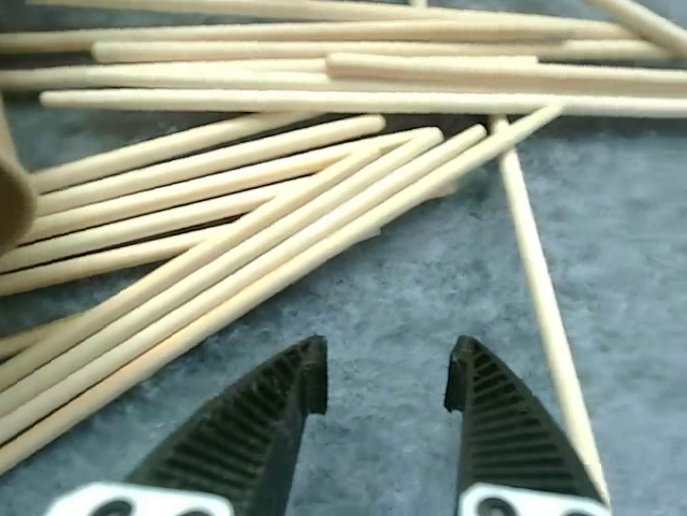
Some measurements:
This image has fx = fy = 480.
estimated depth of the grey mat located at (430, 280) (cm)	14.1
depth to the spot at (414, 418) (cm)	13.4
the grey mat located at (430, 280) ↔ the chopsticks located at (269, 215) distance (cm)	5.0
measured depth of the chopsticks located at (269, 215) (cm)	13.3
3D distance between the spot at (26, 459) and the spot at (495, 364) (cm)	12.2
